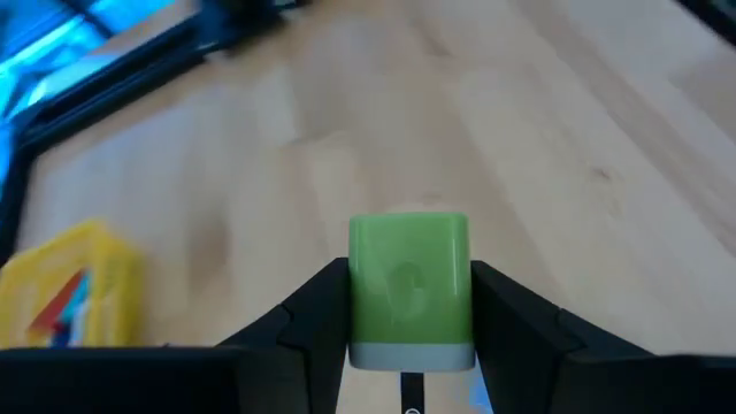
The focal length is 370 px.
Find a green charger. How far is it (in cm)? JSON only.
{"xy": [409, 246], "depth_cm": 9.2}
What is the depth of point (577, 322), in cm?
6.8
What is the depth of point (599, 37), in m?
0.296
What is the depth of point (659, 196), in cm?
23.6
